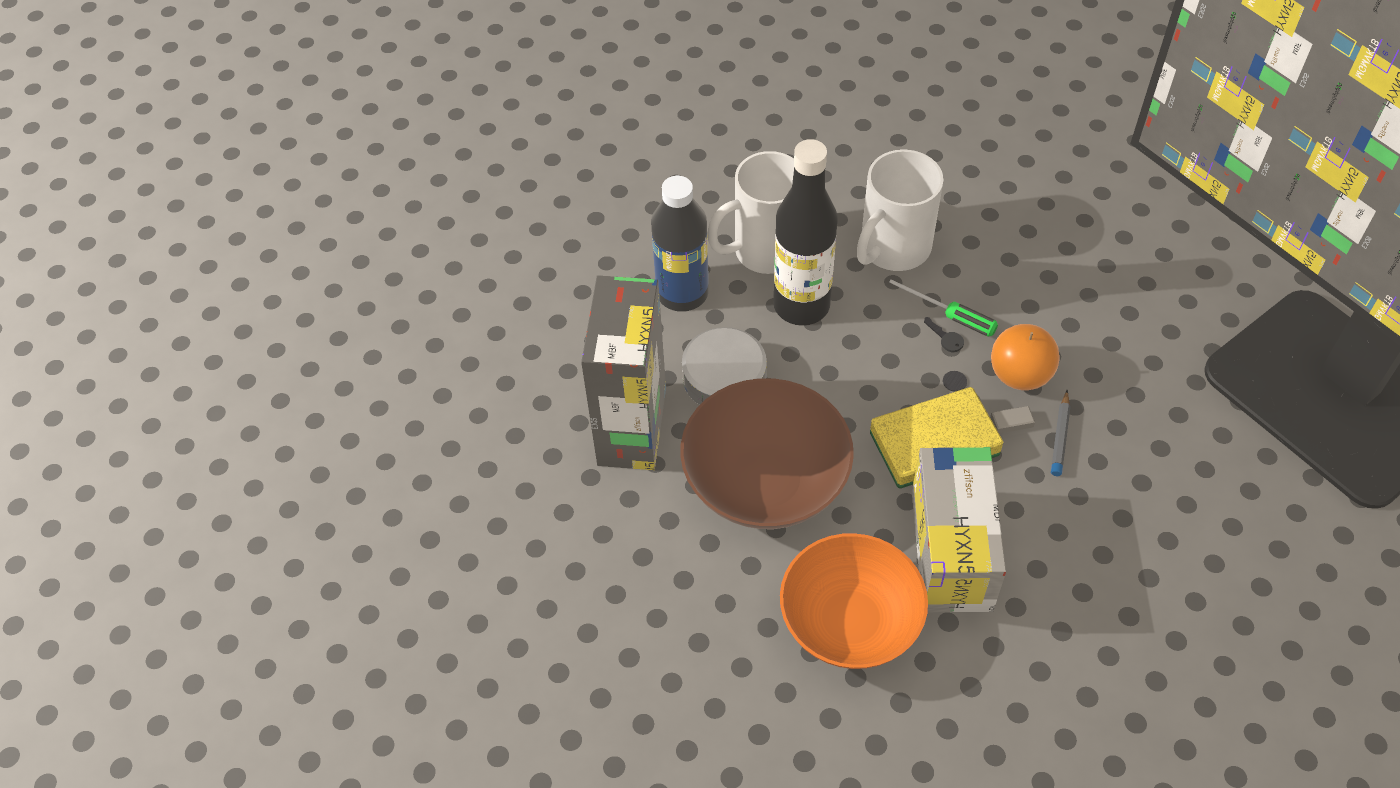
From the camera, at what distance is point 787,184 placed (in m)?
1.559

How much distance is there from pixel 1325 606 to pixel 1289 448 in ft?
0.550

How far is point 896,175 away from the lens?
156.8 centimetres

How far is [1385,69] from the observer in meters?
1.215

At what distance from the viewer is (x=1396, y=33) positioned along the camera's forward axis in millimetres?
1188

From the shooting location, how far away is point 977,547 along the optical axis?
4.293 ft

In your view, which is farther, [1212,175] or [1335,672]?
[1212,175]

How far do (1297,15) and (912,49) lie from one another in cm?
57.9

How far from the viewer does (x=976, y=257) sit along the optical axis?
1.593 metres

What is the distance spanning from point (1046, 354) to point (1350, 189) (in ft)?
1.014

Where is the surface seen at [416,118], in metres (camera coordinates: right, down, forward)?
(-0.329, -0.320, 1.724)

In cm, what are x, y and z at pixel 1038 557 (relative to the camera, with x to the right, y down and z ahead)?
(31.7, 15.3, 139.3)

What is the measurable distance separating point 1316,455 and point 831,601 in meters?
0.498

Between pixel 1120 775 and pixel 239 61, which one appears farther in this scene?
pixel 239 61

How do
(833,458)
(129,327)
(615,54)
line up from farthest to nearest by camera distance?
(615,54)
(129,327)
(833,458)

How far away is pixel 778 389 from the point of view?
1.449 meters

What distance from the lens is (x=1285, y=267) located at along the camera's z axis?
62.06 inches

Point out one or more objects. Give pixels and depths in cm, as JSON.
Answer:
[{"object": "box", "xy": [958, 529], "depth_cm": 131.9}, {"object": "bowl", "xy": [853, 601], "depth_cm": 136.8}]
